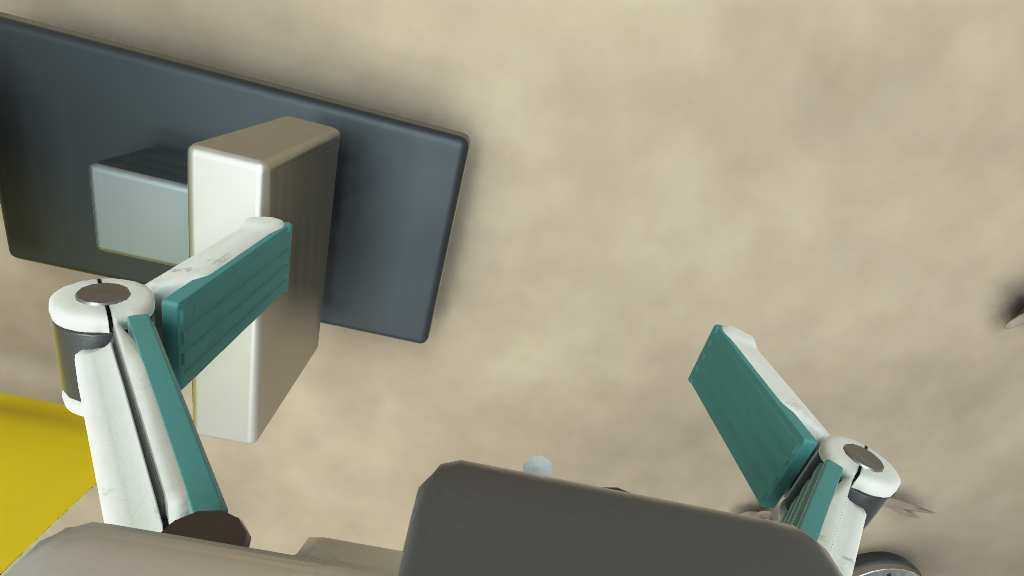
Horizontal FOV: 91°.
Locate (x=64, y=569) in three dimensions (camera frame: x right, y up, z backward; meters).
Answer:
(-0.037, -0.024, -0.042)

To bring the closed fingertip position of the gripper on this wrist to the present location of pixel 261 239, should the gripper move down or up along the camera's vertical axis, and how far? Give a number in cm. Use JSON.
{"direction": "up", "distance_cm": 2.0}

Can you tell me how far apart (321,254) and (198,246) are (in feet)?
0.273

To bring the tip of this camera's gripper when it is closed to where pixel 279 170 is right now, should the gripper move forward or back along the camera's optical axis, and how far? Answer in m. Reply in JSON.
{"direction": "forward", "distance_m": 0.021}

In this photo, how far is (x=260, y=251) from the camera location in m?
0.141

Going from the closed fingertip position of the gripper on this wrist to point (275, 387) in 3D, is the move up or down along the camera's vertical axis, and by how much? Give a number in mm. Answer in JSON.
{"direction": "down", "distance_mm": 44}

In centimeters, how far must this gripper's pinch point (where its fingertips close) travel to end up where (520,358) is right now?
24.1

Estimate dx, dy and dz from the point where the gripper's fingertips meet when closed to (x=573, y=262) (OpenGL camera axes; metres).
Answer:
(0.048, 0.025, -0.199)

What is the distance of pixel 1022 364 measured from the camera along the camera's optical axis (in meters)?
0.412

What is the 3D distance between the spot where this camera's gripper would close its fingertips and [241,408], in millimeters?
142

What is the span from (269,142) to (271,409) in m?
0.131

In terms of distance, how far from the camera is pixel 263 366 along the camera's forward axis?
0.225 metres

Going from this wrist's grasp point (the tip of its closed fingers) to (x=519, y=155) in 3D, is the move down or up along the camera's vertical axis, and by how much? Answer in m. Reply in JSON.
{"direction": "up", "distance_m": 0.095}

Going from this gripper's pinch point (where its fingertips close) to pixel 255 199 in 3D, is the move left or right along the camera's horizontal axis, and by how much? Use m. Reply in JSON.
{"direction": "left", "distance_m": 0.093}

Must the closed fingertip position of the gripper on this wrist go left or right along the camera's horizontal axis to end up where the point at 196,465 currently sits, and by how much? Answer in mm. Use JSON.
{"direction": "left", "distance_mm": 44}

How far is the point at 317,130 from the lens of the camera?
9.62 inches

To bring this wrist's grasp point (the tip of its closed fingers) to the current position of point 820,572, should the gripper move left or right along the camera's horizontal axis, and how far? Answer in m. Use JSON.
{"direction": "right", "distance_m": 0.024}

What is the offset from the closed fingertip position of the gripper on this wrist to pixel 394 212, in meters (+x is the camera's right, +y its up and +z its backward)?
(-0.072, 0.054, -0.143)

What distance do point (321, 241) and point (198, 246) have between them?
79 mm

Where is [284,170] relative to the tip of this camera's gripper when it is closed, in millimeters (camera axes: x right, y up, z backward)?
(-87, 52, -25)
